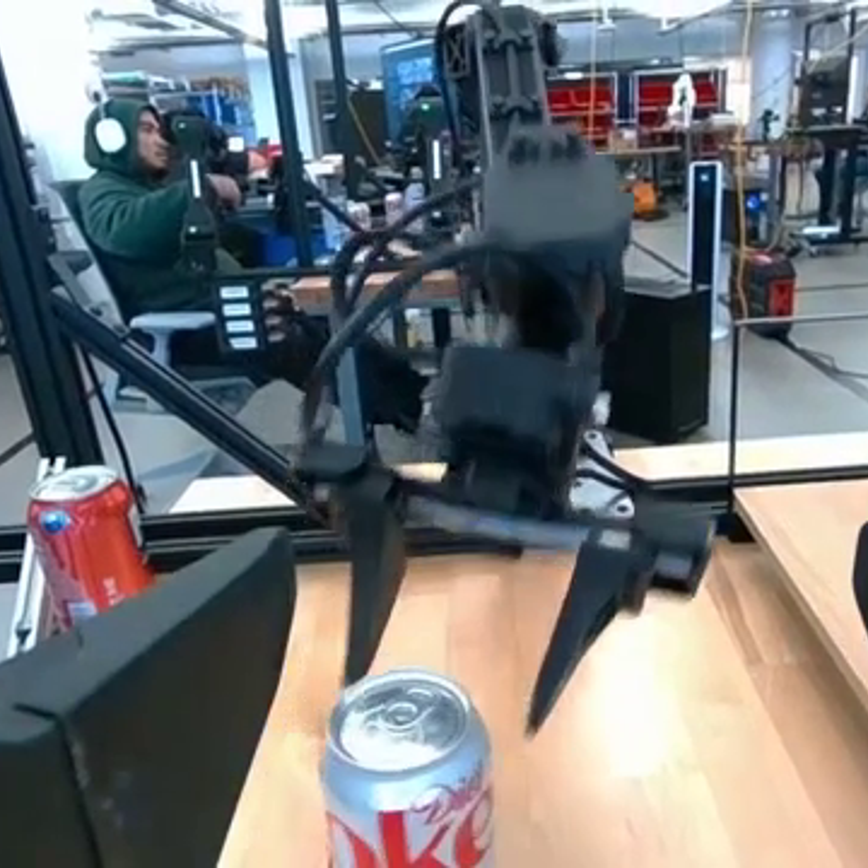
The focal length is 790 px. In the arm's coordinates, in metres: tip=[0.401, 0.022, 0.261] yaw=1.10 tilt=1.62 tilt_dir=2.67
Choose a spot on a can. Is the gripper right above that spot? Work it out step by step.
Can: at (406, 767)
Spot straight below the gripper: below the image
Error right in the image ≈ -0.050 m
Error up in the image ≈ 0.120 m
Image right, in the arm's axes = (cos(yaw), sin(yaw)) = (cos(1.10), sin(1.10)) = (0.454, 0.891)
Image up, in the arm's axes = (-sin(yaw), cos(yaw)) = (-0.891, 0.454)
Move = error right × image right + error up × image up = -0.050 × (0.454, 0.891) + 0.120 × (-0.891, 0.454) = (-0.130, 0.010) m
New position = tip + move = (0.401, 0.022) + (-0.130, 0.010) = (0.271, 0.032) m
Distance to move = √((-0.130)² + 0.010²) = 0.130 m
Lined up (within 0.02 m)? 0.130 ≥ 0.02, so no
